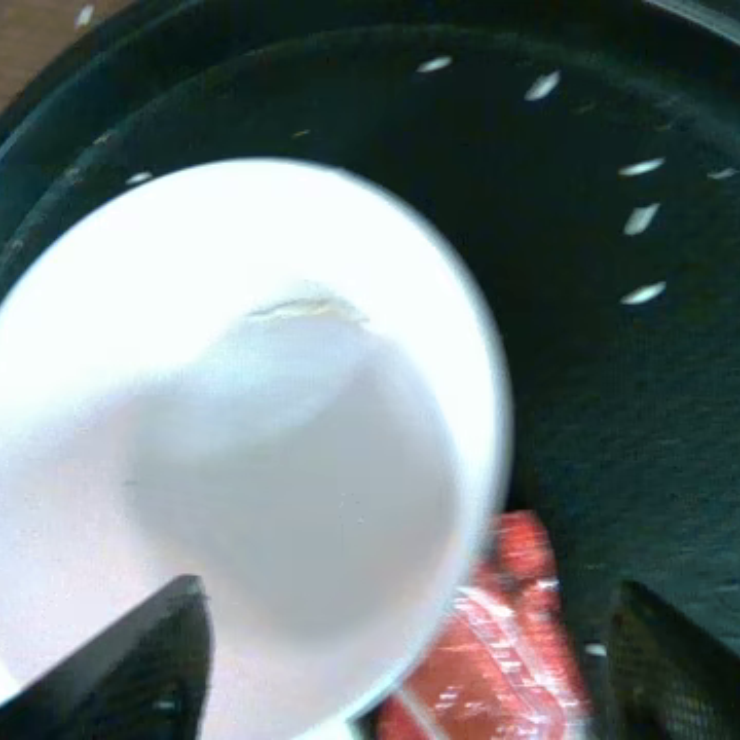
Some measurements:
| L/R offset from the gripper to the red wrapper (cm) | right by 2.2 |
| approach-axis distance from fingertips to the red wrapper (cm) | 4.0 |
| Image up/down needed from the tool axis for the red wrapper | down |
